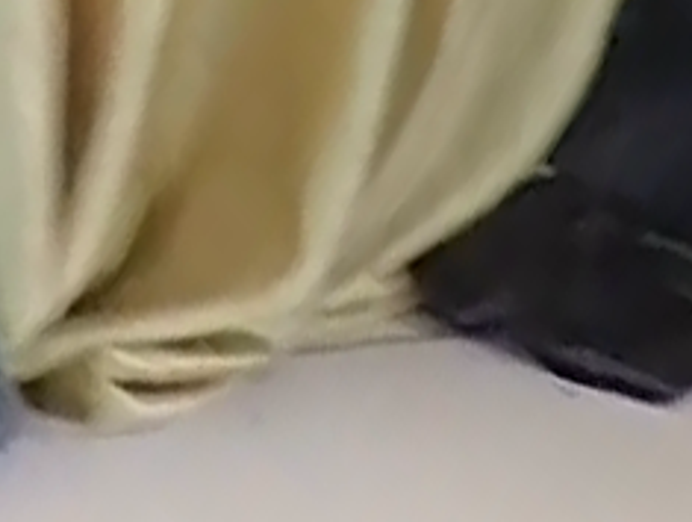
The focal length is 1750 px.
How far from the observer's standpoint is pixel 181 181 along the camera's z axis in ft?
3.495

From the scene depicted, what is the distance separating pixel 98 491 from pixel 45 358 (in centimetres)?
9.9

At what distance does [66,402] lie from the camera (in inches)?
40.55

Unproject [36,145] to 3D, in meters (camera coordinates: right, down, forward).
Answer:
(-0.170, -0.063, 0.963)

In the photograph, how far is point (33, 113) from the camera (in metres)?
0.958

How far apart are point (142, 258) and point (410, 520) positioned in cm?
24.2

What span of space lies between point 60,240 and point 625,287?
47.4cm

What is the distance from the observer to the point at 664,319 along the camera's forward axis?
1.270m

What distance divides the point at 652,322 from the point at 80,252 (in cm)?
47.4

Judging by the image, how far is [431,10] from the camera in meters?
1.073

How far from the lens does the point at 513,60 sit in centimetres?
116.0

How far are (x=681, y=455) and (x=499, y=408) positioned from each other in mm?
121

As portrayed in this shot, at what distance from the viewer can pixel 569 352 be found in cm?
122.7

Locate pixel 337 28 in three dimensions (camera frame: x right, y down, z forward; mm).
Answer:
(-5, -133, 1013)

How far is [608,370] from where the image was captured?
47.34 inches

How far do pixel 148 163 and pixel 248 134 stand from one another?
0.213 ft

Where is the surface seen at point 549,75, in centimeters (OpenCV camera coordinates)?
(13.5, -12.4, 119.1)

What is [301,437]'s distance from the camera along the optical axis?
3.340ft
